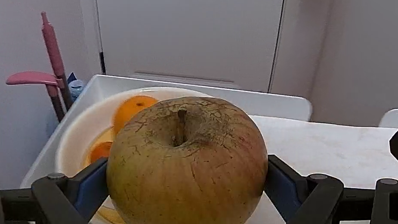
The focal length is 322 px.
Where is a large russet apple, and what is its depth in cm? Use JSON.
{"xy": [187, 171], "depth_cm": 11.0}
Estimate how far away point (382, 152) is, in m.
0.345
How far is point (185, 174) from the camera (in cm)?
11.0
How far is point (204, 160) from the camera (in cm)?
11.3
